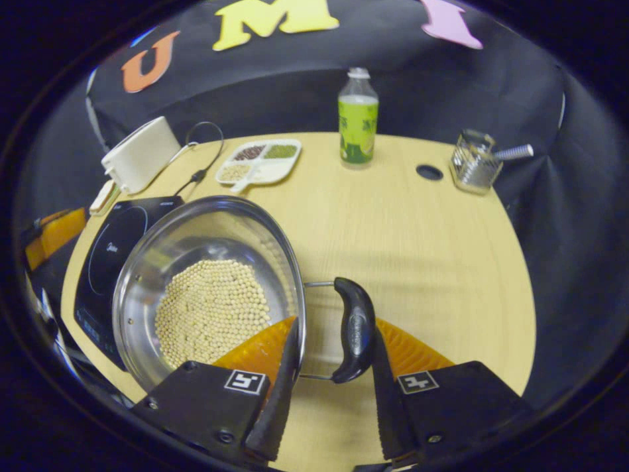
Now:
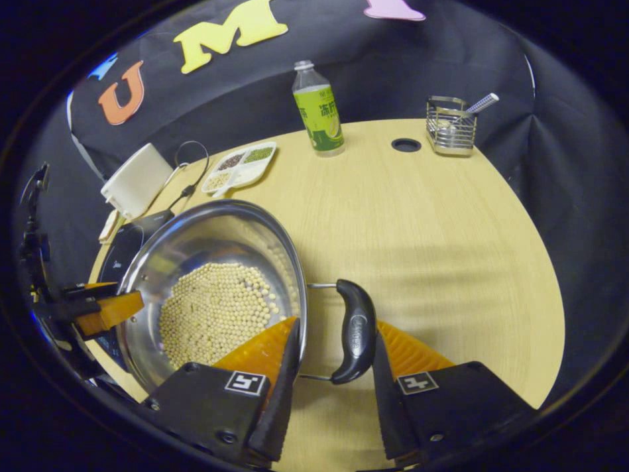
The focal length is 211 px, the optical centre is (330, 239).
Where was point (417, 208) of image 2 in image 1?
[433, 240]
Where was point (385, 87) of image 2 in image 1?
[416, 105]
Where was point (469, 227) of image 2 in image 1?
[474, 265]
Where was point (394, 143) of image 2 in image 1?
[418, 168]
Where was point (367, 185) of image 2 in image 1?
[390, 209]
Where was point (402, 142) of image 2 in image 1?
[426, 168]
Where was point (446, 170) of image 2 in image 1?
[462, 205]
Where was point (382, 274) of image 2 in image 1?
[397, 299]
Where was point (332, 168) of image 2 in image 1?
[357, 183]
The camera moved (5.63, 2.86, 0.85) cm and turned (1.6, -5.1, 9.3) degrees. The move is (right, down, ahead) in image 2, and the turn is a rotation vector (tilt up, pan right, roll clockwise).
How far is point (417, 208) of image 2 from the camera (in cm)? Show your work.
Same point in image 1: (433, 240)
Lens distortion: too large to triangulate
Depth ≈ 25.1 cm
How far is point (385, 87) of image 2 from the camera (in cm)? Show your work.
Same point in image 1: (416, 105)
Lens distortion: too large to triangulate
Depth ≈ 43.3 cm
